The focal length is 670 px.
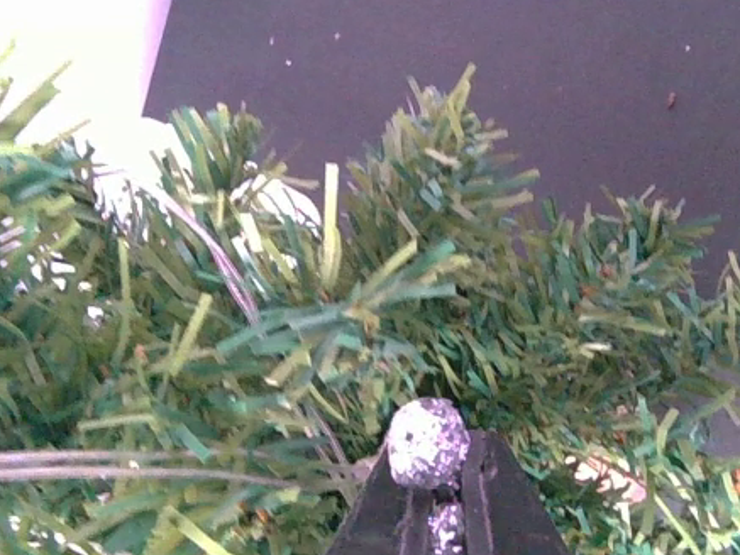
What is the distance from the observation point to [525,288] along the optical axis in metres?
0.161

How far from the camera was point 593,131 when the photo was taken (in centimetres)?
42.5

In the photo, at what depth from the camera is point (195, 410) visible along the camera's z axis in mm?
116

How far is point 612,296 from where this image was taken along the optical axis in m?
0.154

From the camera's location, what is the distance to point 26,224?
4.67 inches

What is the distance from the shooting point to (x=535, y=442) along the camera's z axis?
0.630ft

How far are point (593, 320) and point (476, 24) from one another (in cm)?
40.0

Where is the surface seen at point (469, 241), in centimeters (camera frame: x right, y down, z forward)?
(2.2, -0.8, 14.2)

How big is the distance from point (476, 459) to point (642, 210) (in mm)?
118

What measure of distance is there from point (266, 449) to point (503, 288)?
0.079m

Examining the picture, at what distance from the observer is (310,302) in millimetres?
115

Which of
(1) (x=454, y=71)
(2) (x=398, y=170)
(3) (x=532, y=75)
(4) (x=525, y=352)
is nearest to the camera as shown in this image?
(2) (x=398, y=170)

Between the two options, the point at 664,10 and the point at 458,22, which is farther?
the point at 458,22

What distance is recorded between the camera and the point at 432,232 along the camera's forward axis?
0.139 metres

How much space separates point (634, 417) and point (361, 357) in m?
0.082

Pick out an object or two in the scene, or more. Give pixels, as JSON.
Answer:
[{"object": "needles", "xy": [400, 286]}]

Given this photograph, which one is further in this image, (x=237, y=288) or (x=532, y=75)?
(x=532, y=75)

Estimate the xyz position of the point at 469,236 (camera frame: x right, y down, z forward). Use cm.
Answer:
(2.2, -0.9, 14.3)
